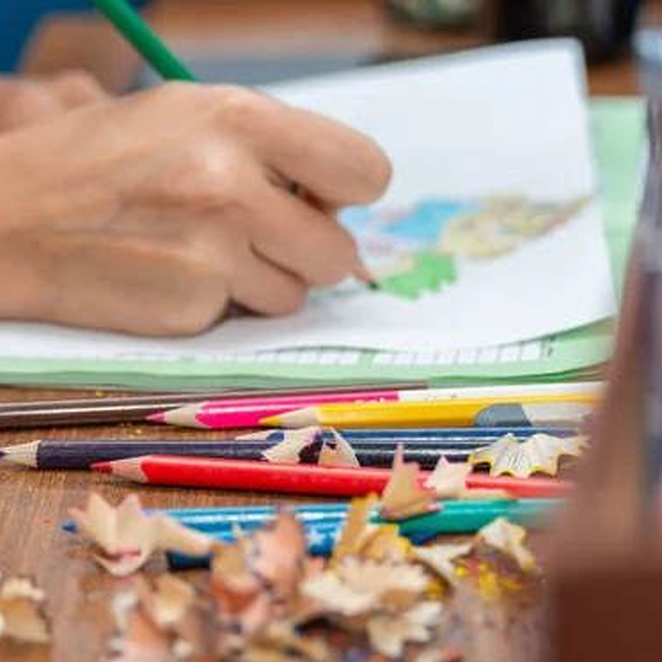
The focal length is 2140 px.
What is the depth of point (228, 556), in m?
0.463
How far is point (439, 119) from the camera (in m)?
0.756
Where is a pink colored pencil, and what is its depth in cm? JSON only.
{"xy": [293, 403], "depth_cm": 54.6}
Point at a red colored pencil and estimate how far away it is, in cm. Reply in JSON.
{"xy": [299, 478], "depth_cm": 50.6}
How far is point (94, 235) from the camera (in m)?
0.611
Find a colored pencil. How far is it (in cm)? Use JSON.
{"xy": [220, 449], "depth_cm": 52.0}
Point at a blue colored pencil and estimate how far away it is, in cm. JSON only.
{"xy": [336, 517], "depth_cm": 48.5}
